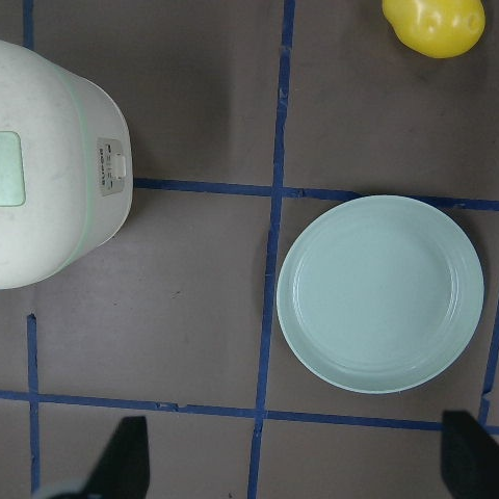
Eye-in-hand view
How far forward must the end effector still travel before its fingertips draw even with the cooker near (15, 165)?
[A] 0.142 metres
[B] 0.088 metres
A
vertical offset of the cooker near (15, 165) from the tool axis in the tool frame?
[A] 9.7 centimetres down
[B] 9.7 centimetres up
B
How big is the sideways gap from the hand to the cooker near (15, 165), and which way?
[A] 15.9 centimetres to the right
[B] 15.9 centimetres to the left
B
